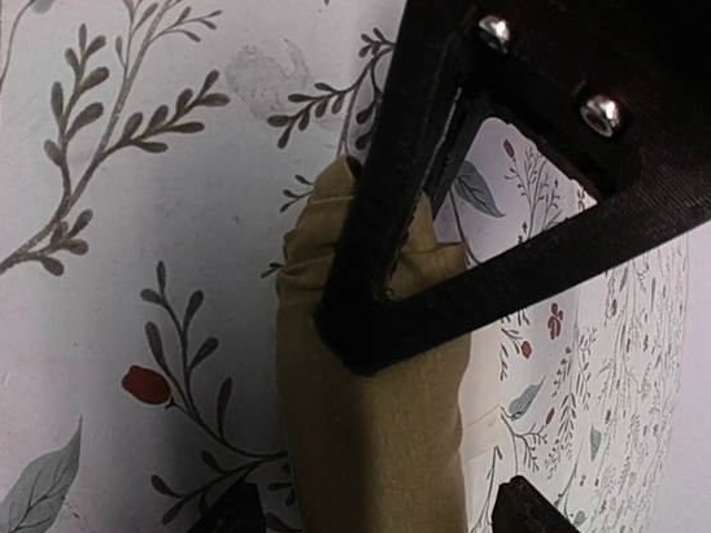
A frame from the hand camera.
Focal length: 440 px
what depth is point (56, 217) at -> ~69 mm
Work out how far point (304, 65) is from the camera's viewpoint. -> ~103 mm
Distance from camera: which is greater, point (664, 506) or point (30, 66)? -> point (664, 506)
Depth of point (1, 304) from the viewer? -> ~63 mm
Depth estimate for point (579, 23), please. -> ~50 mm
How far away does point (78, 401) sit from the point where this was shot? -> ~72 mm
How long would a straight line from point (579, 23) to point (664, 506) be? -> ~699 mm
